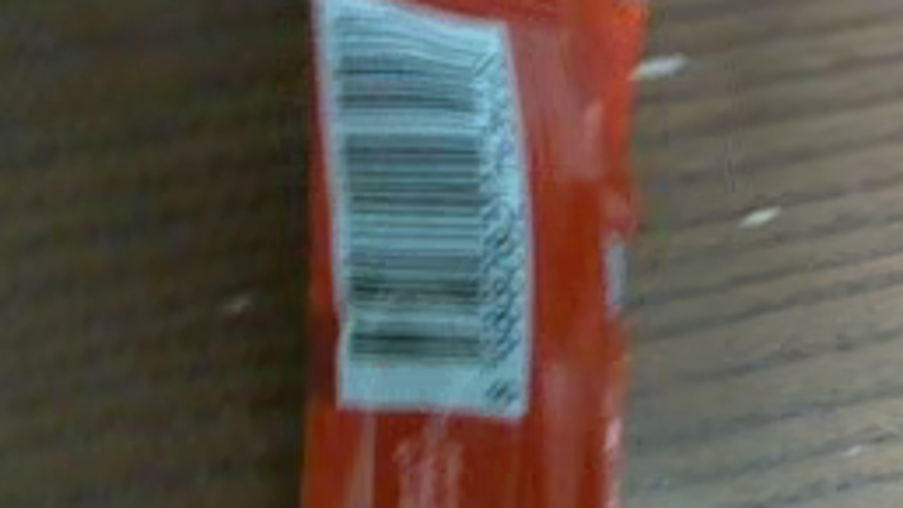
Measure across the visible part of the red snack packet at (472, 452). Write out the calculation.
Actual size ≈ 2.8 cm
Endpoints: (304, 448), (616, 457)
Apparent size = √((616 - 304)² + (457 - 448)²) = 312 px
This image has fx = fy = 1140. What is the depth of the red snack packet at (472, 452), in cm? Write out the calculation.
Distance = focal length · actual size / apparent size = 1140 · 2.8 / 312 = 10.2 cm
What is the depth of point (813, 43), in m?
0.109
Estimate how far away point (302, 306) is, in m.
0.104
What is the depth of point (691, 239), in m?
0.110
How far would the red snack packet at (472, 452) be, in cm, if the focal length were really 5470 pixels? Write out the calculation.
Distance = focal length · actual size / apparent size = 5470 · 2.8 / 312 = 49.1 cm
